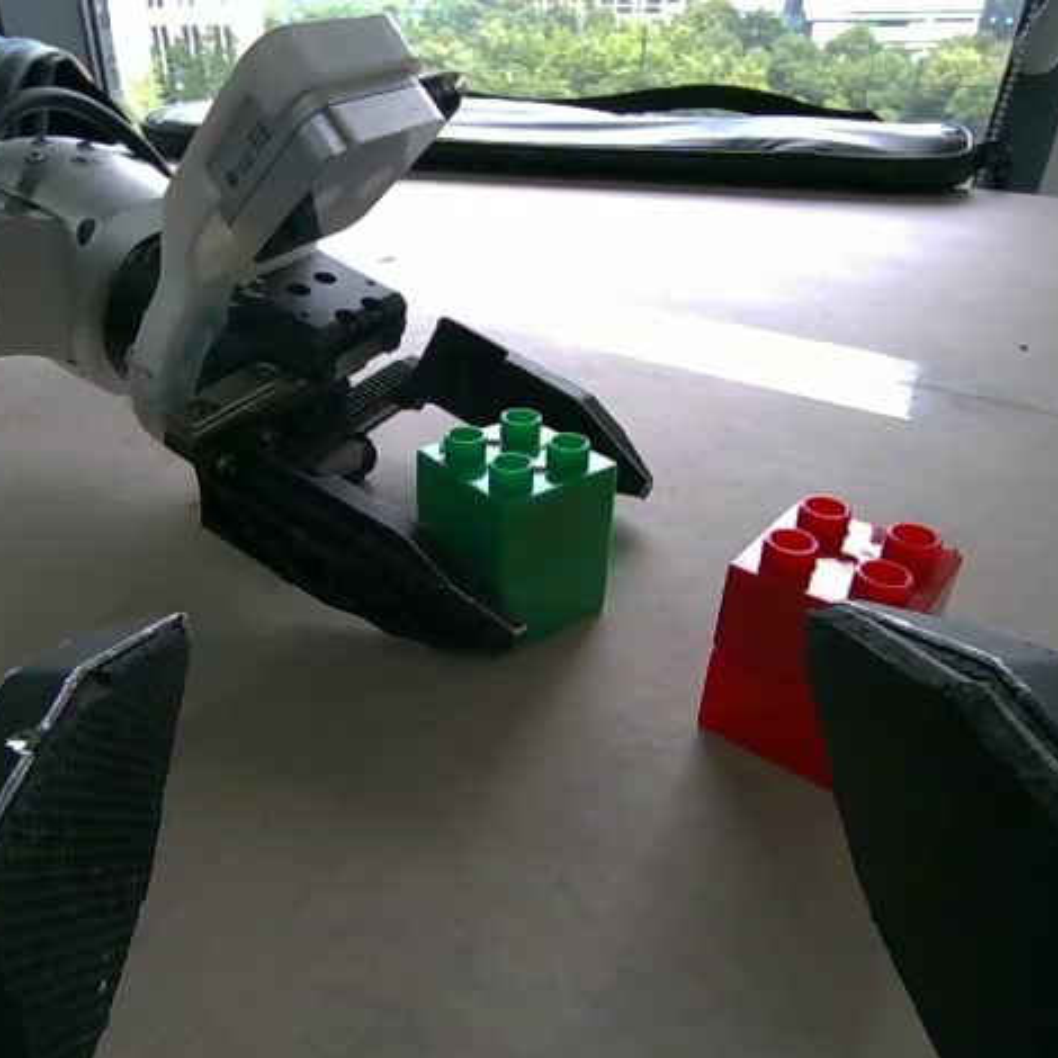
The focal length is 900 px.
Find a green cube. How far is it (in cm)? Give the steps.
Location: (514, 494)
Edges: (468, 568), (594, 451)
Span in pixels = sqrt((594 - 468)**2 + (568 - 451)**2) = 172 px
Actual span ~ 3.7 cm
Distance from the camera = focal length * actual span / span in pixels = 900 * 3.7 / 172 = 19.4 cm
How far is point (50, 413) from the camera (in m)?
0.31
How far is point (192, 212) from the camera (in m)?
0.19
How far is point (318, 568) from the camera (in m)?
0.20
